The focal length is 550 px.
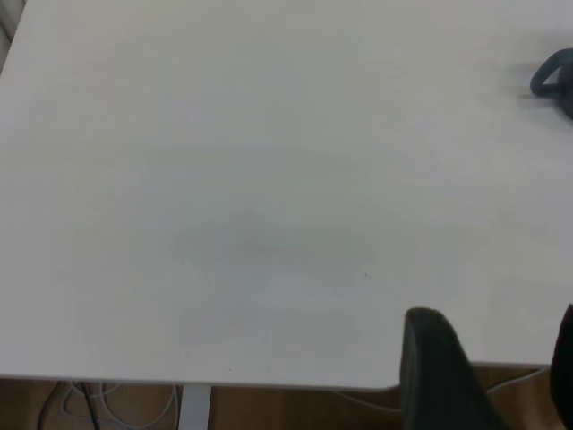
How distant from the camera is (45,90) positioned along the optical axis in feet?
1.88

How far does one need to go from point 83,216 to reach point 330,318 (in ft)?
0.80

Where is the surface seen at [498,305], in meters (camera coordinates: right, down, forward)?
(0.176, 0.072, 0.473)

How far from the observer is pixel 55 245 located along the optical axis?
49.4 cm

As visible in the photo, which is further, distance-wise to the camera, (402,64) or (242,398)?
(242,398)

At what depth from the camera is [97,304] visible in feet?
1.54

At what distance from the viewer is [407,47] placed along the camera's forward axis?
1.989ft

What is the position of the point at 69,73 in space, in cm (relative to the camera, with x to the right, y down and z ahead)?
(-23.5, -15.6, 58.3)

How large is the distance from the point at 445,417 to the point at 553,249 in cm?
46.7

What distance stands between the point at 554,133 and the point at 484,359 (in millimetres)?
250

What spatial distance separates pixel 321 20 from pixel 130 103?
0.764ft

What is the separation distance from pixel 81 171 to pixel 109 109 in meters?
0.08

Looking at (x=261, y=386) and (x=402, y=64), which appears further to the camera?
(x=402, y=64)

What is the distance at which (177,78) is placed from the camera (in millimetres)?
583

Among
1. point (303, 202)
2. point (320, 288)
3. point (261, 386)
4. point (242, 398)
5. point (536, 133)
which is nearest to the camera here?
point (261, 386)

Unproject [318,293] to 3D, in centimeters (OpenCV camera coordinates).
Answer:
(2.2, 6.3, 47.7)

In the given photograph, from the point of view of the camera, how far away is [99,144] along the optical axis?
0.54 meters

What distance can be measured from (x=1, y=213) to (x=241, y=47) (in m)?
0.29

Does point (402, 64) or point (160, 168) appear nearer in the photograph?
point (160, 168)

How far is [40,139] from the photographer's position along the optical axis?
21.49 inches

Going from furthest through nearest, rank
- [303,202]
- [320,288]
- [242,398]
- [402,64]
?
1. [242,398]
2. [402,64]
3. [303,202]
4. [320,288]

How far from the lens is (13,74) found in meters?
0.58

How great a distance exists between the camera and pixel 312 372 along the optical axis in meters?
0.45
